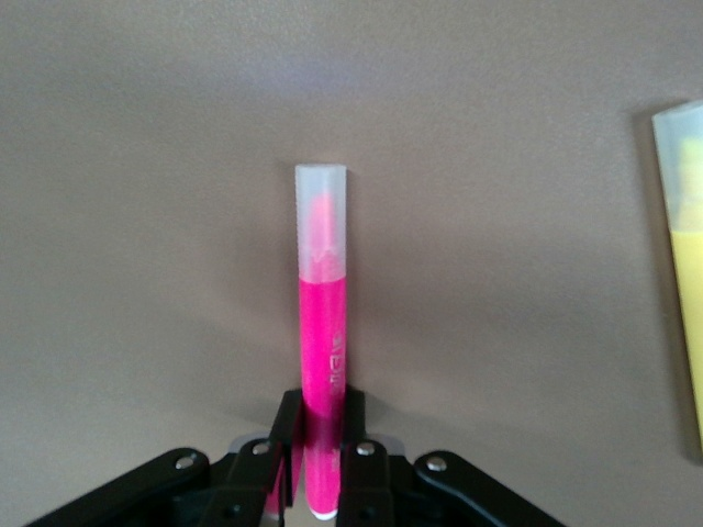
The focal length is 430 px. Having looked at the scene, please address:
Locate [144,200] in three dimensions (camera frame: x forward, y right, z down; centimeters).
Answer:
(13.9, -6.9, -2.1)

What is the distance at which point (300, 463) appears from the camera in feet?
0.487

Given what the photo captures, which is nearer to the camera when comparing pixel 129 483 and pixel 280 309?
pixel 129 483

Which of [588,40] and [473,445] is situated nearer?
[588,40]

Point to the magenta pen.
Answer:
[322,329]

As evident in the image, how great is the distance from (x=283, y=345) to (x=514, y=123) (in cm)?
10.4

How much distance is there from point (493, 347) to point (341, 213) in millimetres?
70

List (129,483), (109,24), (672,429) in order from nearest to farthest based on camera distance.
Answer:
(129,483)
(109,24)
(672,429)

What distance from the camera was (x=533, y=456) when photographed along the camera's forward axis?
15.7 centimetres

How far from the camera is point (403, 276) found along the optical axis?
0.140 m

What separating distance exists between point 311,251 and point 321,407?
5.3 centimetres

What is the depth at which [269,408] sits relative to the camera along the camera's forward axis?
0.525ft

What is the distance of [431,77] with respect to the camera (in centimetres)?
12.2

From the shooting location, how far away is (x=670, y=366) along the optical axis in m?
0.142

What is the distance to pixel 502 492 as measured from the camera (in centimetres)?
9.9

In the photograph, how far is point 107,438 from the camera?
17.0 cm

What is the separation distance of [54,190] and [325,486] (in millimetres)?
138

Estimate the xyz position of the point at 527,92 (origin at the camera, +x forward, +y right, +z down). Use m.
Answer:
(0.121, 0.050, -0.050)
